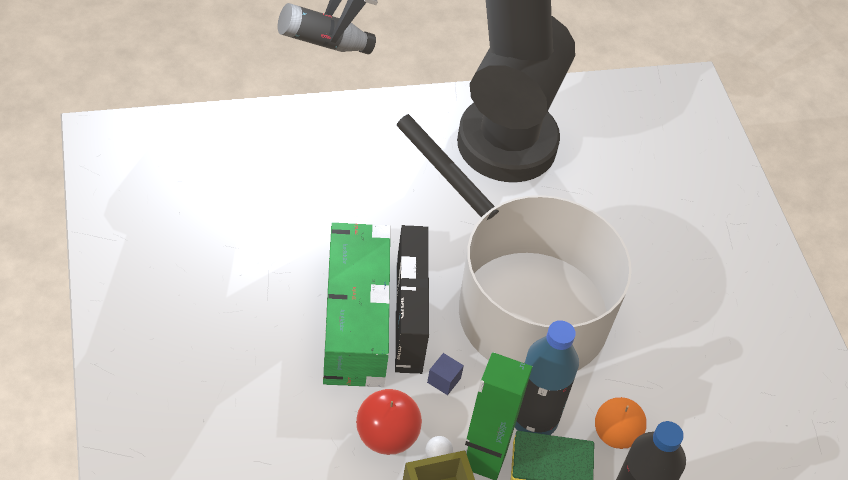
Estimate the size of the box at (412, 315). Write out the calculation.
True span ≈ 18.1 cm
Edge pixels: (412, 226), (412, 372)
Apparent span = 372 − 226 = 146 px
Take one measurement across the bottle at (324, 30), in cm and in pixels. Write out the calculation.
True span ≈ 14.2 cm
Edge pixels: (279, 17), (374, 45)
Apparent span = √((374 − 279)² + (45 − 17)²) = 99 px
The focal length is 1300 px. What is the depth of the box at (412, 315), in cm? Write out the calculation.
Depth = focal length × true span / apparent span = 1300 × 18.1 / 146 = 161.2 cm
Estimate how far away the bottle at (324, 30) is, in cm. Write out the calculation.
Depth = focal length × true span / apparent span = 1300 × 14.2 / 99 = 186.5 cm
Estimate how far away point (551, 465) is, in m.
1.493
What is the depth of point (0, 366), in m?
2.472
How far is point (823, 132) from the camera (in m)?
3.073
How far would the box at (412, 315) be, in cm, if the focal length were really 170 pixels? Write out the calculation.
Depth = focal length × true span / apparent span = 170 × 18.1 / 146 = 21.1 cm
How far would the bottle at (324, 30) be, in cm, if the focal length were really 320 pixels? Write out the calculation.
Depth = focal length × true span / apparent span = 320 × 14.2 / 99 = 45.9 cm
